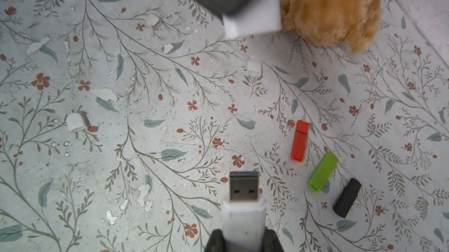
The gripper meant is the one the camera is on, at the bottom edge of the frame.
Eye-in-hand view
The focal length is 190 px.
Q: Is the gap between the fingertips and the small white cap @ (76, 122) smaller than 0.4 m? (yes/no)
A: Yes
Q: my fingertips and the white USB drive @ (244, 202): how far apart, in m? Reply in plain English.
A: The gap from the gripper tips to the white USB drive @ (244, 202) is around 0.026 m.
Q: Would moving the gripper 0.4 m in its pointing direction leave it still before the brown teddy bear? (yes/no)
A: No
